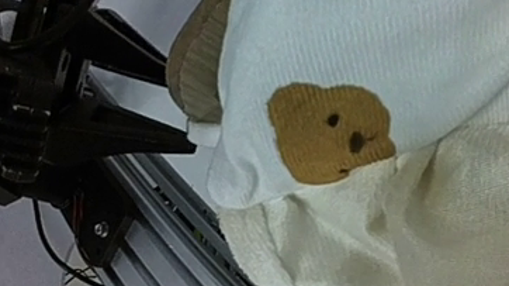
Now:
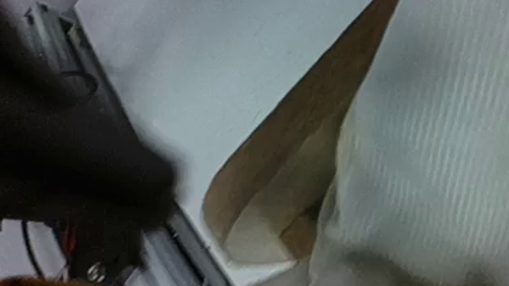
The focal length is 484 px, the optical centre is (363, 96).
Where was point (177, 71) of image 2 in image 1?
hidden
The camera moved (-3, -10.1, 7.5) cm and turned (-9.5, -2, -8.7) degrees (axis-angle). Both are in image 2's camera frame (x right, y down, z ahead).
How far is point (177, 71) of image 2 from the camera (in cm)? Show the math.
Match in image 1: hidden, so can't triangulate
Depth by eye: about 34.6 cm
